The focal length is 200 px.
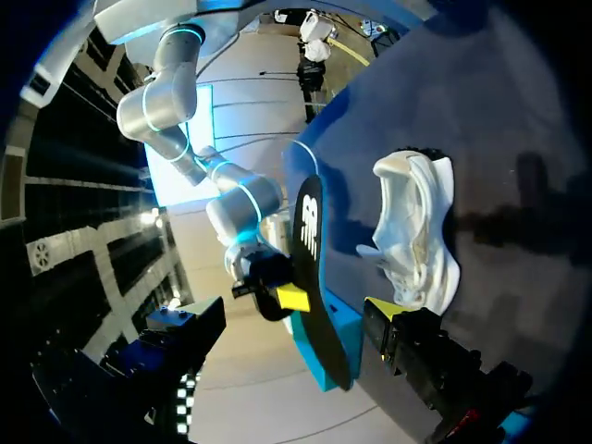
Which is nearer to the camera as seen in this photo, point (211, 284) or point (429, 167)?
point (429, 167)

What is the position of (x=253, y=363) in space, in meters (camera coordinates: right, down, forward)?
(-0.473, 1.596, 1.853)

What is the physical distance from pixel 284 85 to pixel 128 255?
479.8 cm

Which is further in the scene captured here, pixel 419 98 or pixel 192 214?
pixel 192 214

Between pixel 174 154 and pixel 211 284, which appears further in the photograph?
pixel 211 284

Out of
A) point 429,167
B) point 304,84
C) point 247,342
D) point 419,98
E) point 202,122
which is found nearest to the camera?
point 429,167

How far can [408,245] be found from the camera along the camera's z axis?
19.5 centimetres

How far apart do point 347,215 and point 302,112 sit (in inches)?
82.60

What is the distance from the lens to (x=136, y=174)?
150.50 inches

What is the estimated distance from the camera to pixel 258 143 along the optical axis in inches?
81.22

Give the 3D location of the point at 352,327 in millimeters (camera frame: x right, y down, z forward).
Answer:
(170, 294, 497)

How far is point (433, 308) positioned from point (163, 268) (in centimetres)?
627.4

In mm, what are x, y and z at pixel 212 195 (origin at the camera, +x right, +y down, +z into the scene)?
(-781, -296, 1735)

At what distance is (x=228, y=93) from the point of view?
72.16 inches

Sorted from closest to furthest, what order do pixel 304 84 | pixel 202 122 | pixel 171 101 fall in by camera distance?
pixel 171 101, pixel 202 122, pixel 304 84

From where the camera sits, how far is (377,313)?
0.08 meters

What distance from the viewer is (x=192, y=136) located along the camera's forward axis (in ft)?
4.52

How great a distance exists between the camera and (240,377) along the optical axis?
1.60m

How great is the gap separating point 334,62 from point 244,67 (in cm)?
110.3

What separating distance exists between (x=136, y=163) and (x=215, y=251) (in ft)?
13.24

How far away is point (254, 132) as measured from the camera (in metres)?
2.02

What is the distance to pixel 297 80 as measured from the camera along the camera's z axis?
2.01 meters

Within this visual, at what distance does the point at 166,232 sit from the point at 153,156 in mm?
4319
